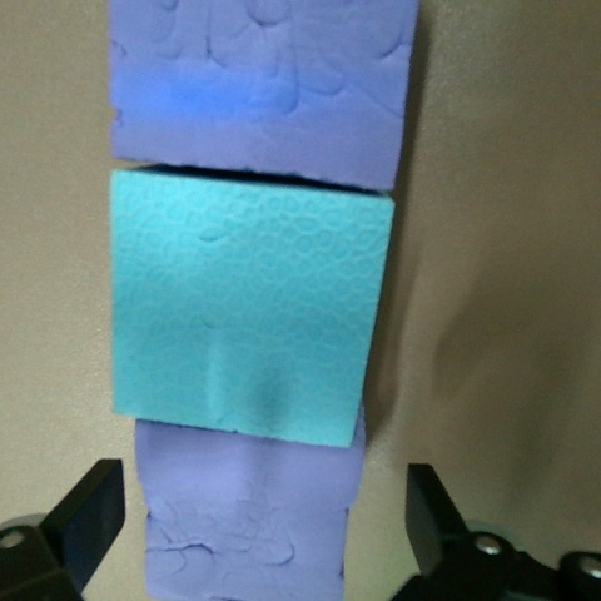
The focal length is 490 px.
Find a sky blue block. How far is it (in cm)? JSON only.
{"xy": [242, 308], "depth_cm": 11.1}
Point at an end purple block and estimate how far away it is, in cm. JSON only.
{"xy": [249, 526], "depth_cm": 13.3}
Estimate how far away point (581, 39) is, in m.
0.14
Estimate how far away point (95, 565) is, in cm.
13.0
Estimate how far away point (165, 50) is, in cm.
9.4
